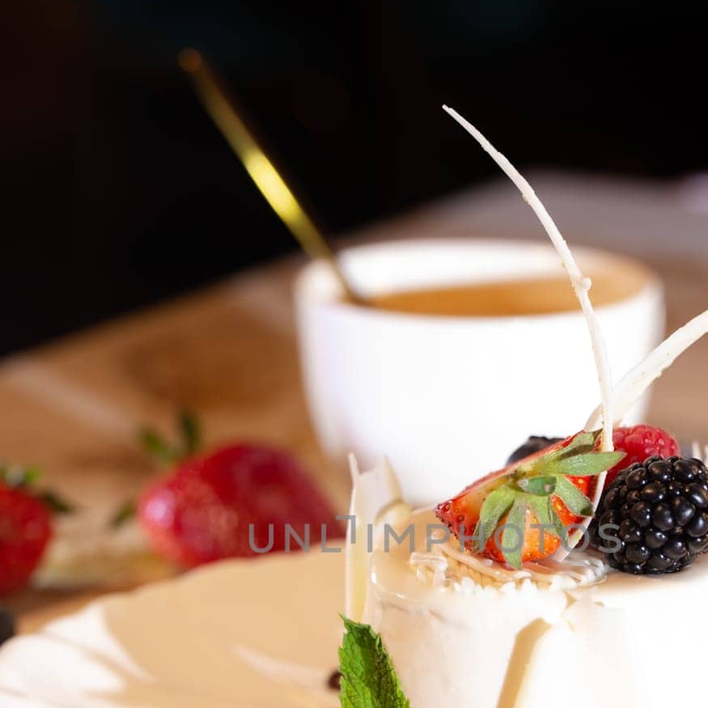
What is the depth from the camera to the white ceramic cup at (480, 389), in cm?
52.9
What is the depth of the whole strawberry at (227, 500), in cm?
54.4
